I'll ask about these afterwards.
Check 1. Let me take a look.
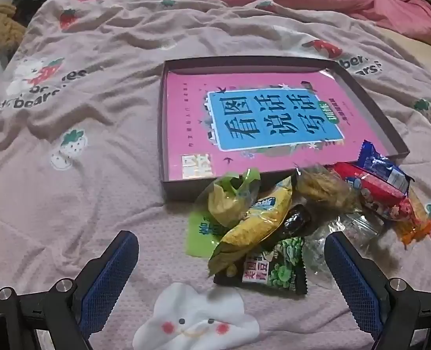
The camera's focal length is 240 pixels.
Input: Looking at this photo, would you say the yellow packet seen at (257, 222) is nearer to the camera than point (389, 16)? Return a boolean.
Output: True
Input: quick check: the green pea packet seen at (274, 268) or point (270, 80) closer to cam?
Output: The green pea packet seen at (274, 268)
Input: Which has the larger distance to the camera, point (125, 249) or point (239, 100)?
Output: Point (239, 100)
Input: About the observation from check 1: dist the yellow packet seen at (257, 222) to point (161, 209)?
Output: ~9.4 cm
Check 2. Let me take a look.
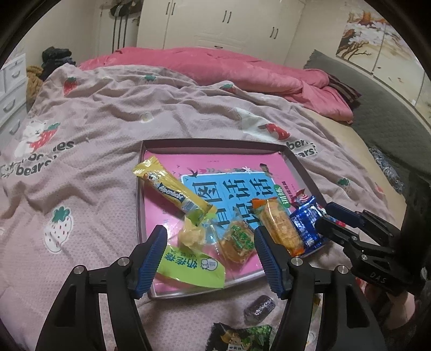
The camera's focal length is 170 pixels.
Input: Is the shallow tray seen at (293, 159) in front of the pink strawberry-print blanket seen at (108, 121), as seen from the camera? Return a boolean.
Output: False
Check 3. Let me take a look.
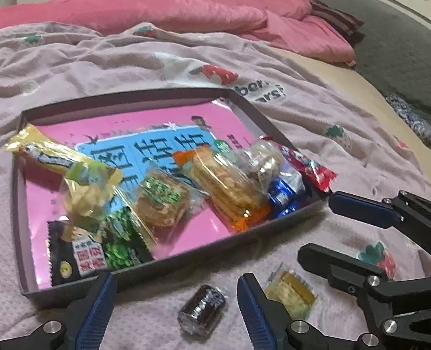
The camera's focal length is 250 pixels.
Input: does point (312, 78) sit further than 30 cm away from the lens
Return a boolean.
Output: True
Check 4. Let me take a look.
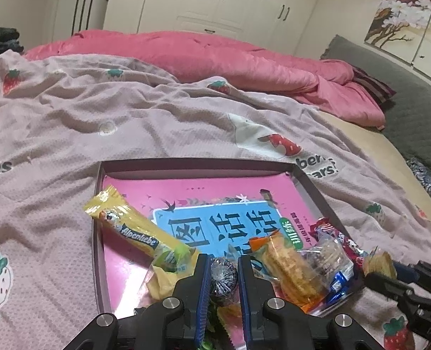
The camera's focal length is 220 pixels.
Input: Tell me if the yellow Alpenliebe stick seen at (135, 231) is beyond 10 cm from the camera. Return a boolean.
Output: True
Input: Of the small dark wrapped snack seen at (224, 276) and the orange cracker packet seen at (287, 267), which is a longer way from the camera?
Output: The orange cracker packet
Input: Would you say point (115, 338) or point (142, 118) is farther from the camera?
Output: Point (142, 118)
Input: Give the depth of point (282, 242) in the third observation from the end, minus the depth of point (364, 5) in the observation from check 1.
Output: -49.2 cm
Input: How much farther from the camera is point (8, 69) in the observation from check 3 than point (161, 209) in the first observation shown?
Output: 6.6 cm
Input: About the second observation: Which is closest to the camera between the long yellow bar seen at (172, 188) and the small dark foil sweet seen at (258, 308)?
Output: The small dark foil sweet
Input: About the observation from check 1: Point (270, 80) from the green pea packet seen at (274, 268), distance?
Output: ~29.3 cm
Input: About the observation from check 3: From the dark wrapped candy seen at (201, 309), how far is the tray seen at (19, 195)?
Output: ~17.7 cm
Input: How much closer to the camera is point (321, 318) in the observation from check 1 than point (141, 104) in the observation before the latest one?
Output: 15.5 cm
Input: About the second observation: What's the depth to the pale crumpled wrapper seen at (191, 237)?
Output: ~16.8 cm
